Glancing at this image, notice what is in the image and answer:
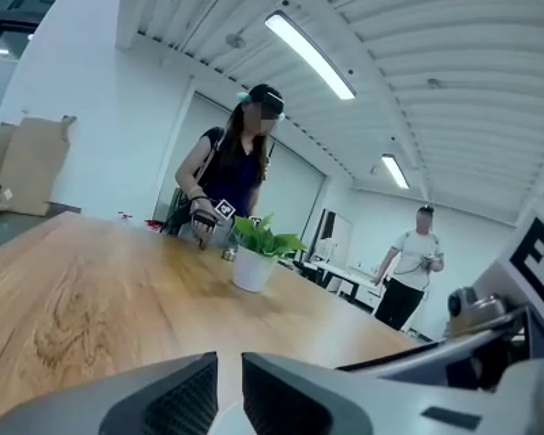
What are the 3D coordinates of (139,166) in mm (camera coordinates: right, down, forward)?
(-1858, -799, 2554)

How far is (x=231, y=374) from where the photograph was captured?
0.184m

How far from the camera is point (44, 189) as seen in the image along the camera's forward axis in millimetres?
1590

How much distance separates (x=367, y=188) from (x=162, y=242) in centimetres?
534.4

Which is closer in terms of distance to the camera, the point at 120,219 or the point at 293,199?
the point at 120,219

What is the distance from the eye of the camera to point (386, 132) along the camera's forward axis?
3070 mm

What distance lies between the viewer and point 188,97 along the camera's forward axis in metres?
2.808

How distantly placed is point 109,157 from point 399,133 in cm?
395.7

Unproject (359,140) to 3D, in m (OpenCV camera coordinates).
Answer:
(1.589, -1.389, 3.644)

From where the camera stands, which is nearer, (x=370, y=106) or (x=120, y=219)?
(x=120, y=219)

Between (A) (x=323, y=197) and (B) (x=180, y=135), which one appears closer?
(B) (x=180, y=135)

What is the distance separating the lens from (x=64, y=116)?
5.727 feet

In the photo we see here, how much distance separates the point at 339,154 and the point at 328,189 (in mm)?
854

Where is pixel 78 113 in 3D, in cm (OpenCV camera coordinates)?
(-243.1, -151.8, 186.8)

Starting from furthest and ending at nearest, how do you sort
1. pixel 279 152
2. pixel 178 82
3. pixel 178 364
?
pixel 279 152 → pixel 178 82 → pixel 178 364

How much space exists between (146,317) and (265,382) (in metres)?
0.225

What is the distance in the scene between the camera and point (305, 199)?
15.774ft

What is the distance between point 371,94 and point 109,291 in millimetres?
3179

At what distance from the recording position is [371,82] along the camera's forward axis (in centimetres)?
203.9

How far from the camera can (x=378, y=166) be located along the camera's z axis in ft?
13.854

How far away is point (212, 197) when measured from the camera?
0.978 metres

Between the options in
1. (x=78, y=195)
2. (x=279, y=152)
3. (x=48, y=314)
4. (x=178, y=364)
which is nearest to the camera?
(x=178, y=364)

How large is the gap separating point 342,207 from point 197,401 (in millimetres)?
5600
